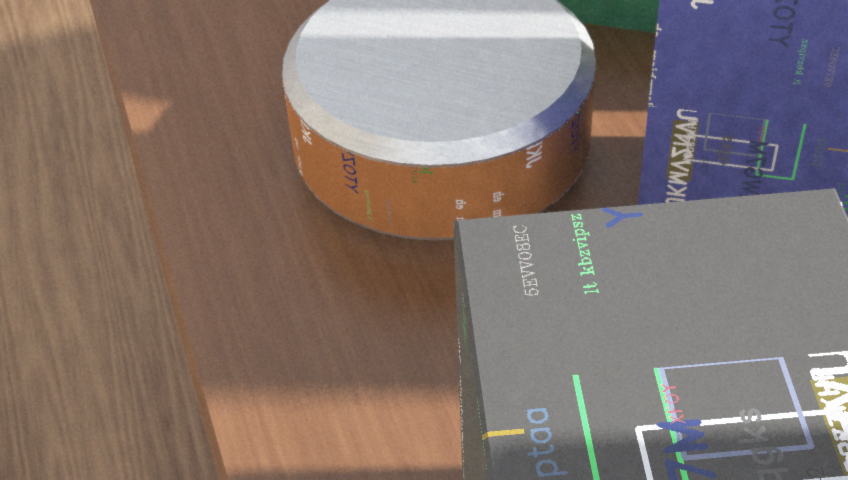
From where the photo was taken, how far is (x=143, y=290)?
4.026 feet

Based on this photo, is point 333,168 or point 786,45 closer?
point 786,45

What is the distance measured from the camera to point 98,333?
3.910 ft

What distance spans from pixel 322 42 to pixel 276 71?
5.2 centimetres

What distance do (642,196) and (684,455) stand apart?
0.132 metres

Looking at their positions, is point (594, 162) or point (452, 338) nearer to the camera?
point (452, 338)

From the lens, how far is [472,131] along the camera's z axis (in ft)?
1.065

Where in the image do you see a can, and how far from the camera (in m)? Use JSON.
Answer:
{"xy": [439, 109], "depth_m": 0.331}

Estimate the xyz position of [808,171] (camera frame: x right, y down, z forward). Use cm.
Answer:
(8.9, -1.6, 29.9)

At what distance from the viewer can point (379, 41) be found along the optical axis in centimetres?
35.2

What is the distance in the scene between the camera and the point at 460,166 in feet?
1.060

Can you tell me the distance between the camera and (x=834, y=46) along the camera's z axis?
10.79 inches

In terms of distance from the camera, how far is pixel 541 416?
20.0 centimetres

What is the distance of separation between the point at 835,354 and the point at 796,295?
1.3cm

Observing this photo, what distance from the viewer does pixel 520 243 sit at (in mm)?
226

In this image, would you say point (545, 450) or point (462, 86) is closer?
point (545, 450)

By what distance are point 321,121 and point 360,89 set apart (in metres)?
0.014

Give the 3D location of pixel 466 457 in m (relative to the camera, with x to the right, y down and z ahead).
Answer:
(0.009, 0.044, 0.260)
